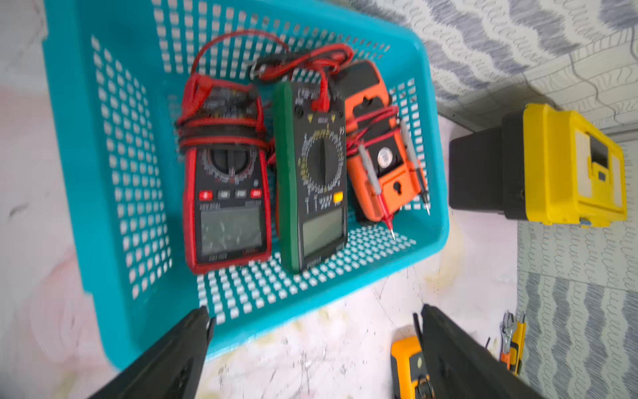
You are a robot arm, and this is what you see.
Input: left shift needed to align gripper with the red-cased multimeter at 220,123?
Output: Yes
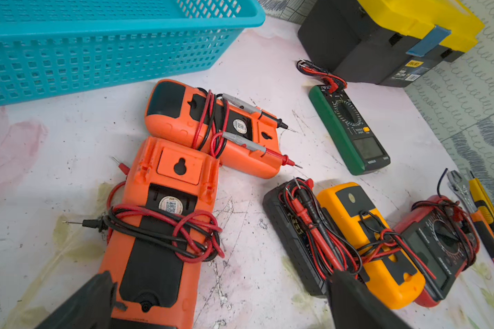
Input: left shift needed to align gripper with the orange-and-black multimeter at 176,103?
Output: Yes
